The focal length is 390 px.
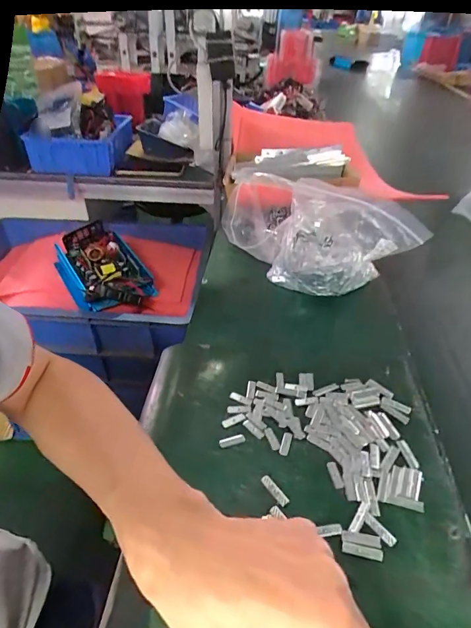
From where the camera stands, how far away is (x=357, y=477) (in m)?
0.357

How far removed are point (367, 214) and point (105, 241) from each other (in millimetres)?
588

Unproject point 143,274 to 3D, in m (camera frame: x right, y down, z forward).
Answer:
(-0.193, -0.084, 0.814)

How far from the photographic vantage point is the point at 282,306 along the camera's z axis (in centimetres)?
61.0

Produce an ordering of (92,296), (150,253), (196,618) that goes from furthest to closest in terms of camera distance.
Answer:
(150,253)
(92,296)
(196,618)

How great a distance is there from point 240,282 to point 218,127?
1.142ft

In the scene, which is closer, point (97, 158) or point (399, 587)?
point (399, 587)

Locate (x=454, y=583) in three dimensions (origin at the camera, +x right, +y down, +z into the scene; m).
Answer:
(0.161, 0.198, 0.284)

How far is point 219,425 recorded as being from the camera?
398 mm

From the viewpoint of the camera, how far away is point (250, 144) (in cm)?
92.7

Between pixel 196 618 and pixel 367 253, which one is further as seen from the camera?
pixel 367 253

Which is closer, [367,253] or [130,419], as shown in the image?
[130,419]

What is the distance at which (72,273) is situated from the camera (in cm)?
77.1

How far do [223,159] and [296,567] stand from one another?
2.457 feet

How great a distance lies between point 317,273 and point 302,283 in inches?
2.35

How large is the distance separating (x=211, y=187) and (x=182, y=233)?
0.164 metres

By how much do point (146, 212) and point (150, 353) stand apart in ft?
2.520

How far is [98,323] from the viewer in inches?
28.51

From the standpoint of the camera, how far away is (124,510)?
0.227 metres

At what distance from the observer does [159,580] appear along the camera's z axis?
201 mm

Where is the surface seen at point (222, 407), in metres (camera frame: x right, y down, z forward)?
(-0.014, 0.100, 0.415)

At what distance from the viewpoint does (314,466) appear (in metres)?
0.367

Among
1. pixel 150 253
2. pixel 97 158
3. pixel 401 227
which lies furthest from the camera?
pixel 150 253
